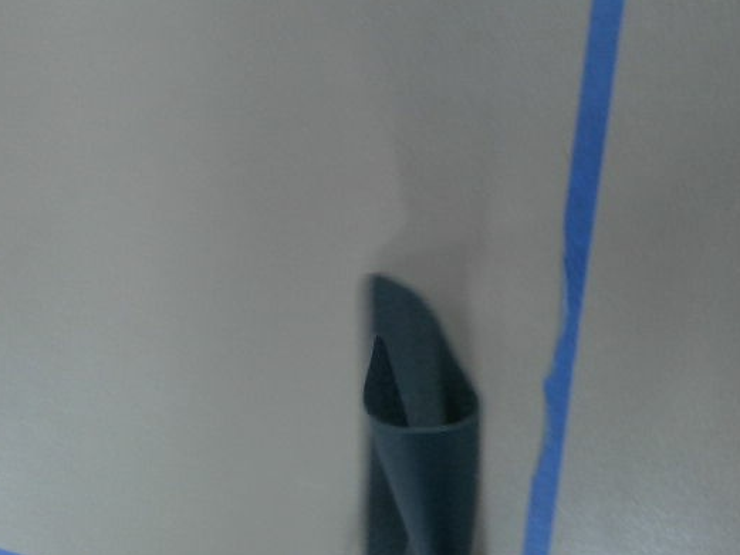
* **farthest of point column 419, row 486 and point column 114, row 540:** point column 114, row 540
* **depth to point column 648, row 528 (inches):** 10
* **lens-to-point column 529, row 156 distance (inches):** 10
